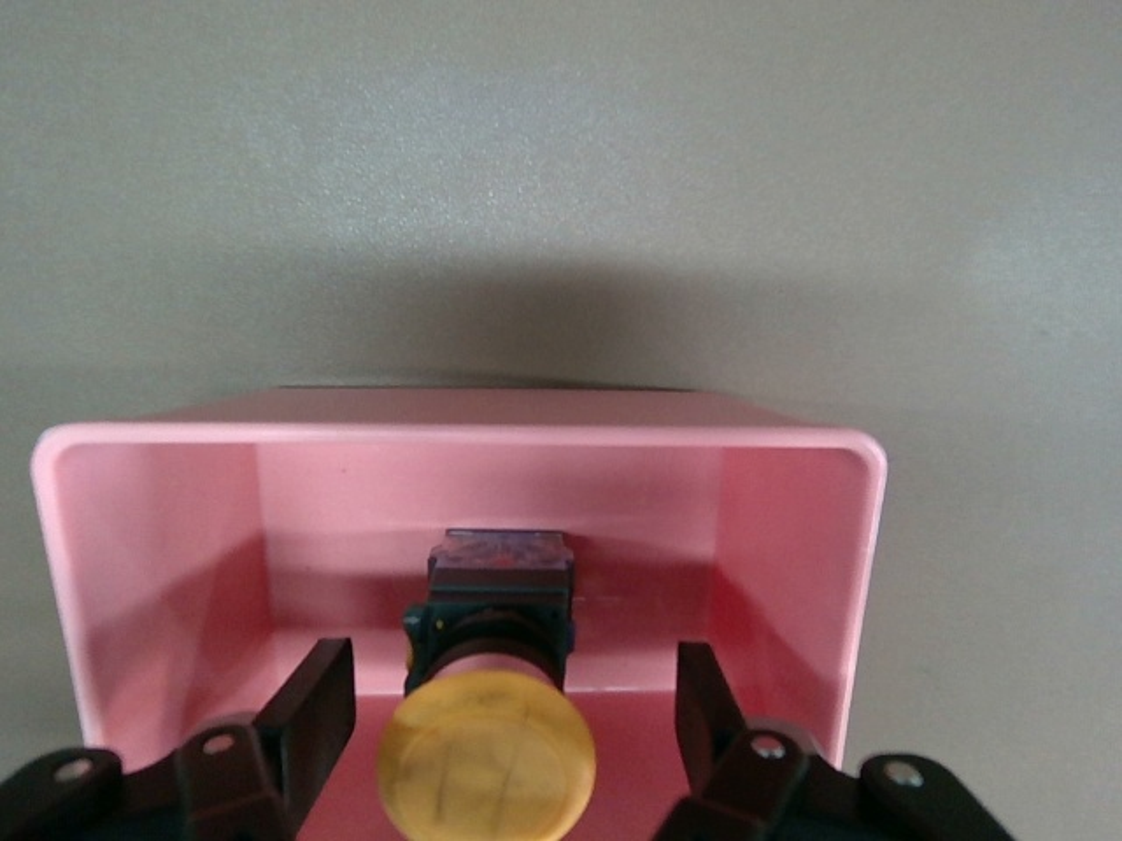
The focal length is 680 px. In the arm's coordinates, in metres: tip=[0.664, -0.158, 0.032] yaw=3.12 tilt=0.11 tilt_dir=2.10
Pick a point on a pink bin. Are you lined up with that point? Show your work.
Pink bin: at (456, 430)
Going straight down, the gripper lands at: (520, 670)
Error right in the image ≈ -0.008 m
Error up in the image ≈ 0.068 m
Image right, in the arm's axes = (cos(yaw), sin(yaw)) = (cos(3.12), sin(3.12)) = (-1.000, 0.022)
Image up, in the arm's axes = (-sin(yaw), cos(yaw)) = (-0.022, -1.000)
Move = error right · image right + error up · image up = -0.008 · (-1.000, 0.022) + 0.068 · (-0.022, -1.000) = (0.007, -0.068) m
Target = tip + move = (0.664, -0.158) + (0.007, -0.068) = (0.671, -0.226) m
Length of the move = √(0.007² + (-0.068)²) = 0.068 m
Lined up (within 0.02 m)? 0.068 ≥ 0.02, so no
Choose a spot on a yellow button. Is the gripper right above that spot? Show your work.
Yellow button: at (488, 763)
Going straight down, the gripper lands at: (520, 670)
Error right in the image ≈ -0.005 m
Error up in the image ≈ 0.012 m (measured in the arm's xy plane; from this camera angle, the point appears below the landing spot)
Image right, in the arm's axes = (cos(yaw), sin(yaw)) = (cos(3.12), sin(3.12)) = (-1.000, 0.022)
Image up, in the arm's axes = (-sin(yaw), cos(yaw)) = (-0.022, -1.000)
Move = error right · image right + error up · image up = -0.005 · (-1.000, 0.022) + 0.012 · (-0.022, -1.000) = (0.005, -0.012) m
Target = tip + move = (0.664, -0.158) + (0.005, -0.012) = (0.669, -0.170) m
Length of the move = √(0.005² + (-0.012)²) = 0.013 m
Lined up (within 0.02 m)? 0.013 < 0.02, so yes
